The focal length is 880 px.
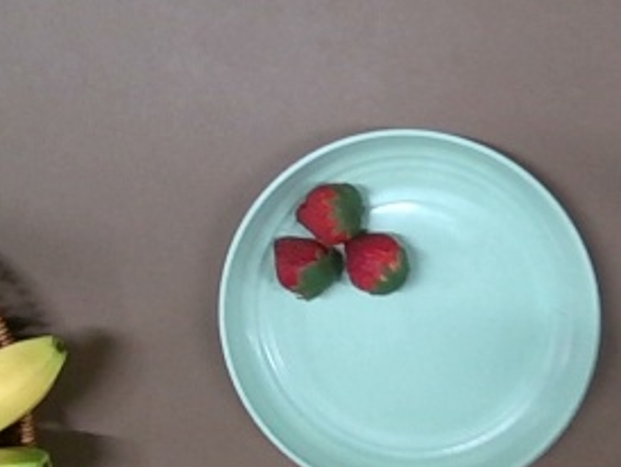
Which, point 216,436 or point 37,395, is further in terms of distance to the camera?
point 216,436

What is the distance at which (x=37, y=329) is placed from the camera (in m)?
0.524

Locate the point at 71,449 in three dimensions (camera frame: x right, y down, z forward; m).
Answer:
(-0.139, 0.128, 0.532)

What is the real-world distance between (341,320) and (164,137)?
0.137 m

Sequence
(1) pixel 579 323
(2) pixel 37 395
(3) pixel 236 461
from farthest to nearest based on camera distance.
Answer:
(3) pixel 236 461
(2) pixel 37 395
(1) pixel 579 323

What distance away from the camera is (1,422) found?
1.522 feet

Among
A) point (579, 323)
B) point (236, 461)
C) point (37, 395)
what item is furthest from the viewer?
point (236, 461)

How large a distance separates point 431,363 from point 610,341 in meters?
0.098

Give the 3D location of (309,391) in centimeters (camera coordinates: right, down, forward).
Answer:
(0.0, 8.8, 48.8)

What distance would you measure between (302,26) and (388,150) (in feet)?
0.261

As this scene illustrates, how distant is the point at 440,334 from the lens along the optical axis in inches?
18.53

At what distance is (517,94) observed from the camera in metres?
0.449

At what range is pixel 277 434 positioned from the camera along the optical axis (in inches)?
18.72

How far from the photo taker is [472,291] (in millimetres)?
464

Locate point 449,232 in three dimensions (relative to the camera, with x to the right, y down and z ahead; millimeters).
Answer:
(74, 0, 462)

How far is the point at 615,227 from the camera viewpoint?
17.59 inches

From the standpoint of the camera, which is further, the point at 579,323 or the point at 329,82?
the point at 329,82

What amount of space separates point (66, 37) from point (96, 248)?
0.114 m

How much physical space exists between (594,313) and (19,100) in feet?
1.079

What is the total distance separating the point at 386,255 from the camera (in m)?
0.442

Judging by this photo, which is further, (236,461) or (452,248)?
(236,461)

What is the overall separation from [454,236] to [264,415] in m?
0.141

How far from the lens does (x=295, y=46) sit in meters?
0.470
